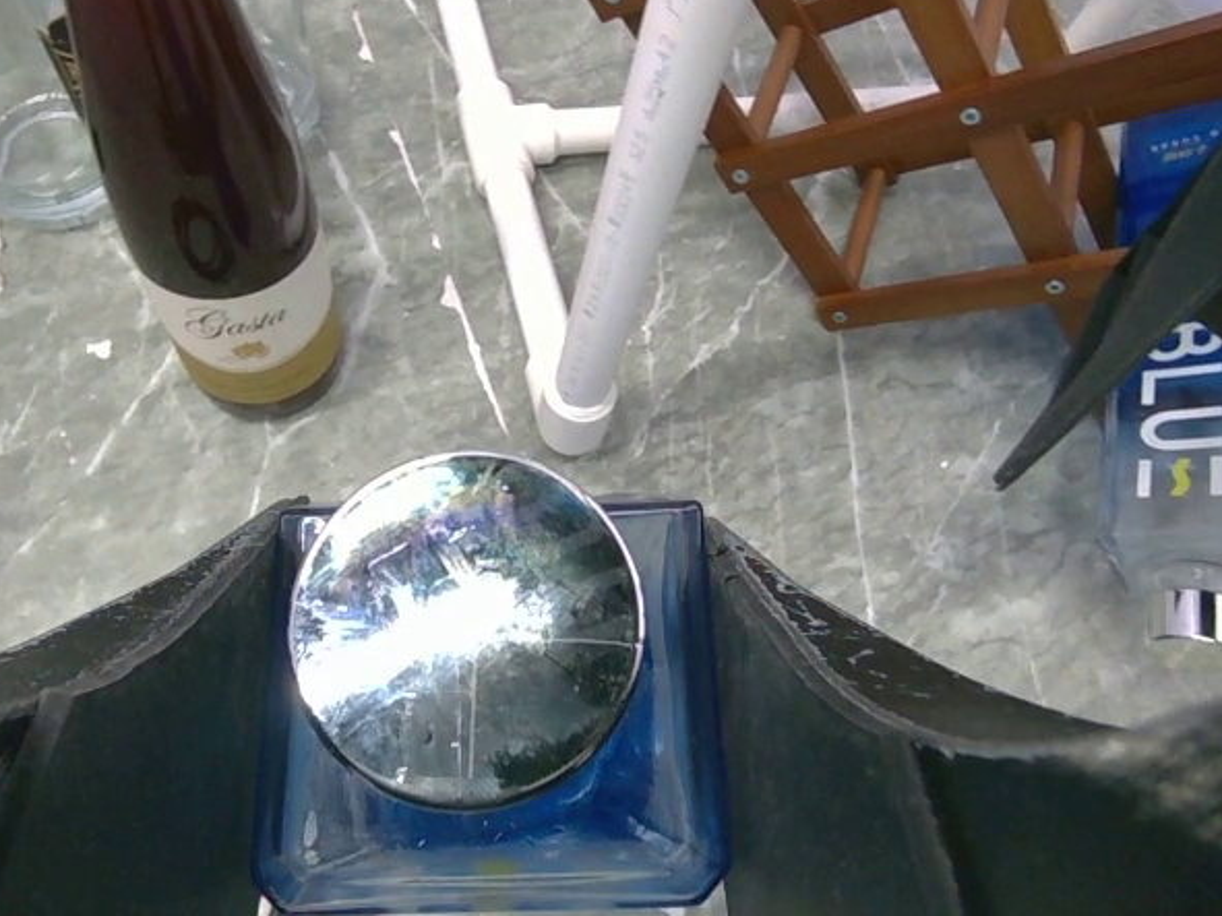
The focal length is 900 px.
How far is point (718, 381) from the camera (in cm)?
46.9
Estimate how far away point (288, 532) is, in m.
0.129
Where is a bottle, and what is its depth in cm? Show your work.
Location: (189, 125)
Opposite edges: (108, 185), (292, 132)
Size in the image = √((292 − 108)² + (185 − 132)²) = 191 px
Actual size ≈ 6.6 cm
Depth = focal length × actual size / size in the image = 900 × 6.6 / 191 = 31.1 cm
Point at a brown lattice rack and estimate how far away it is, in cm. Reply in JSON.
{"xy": [1206, 58], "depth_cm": 30.8}
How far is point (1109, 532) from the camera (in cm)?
36.5
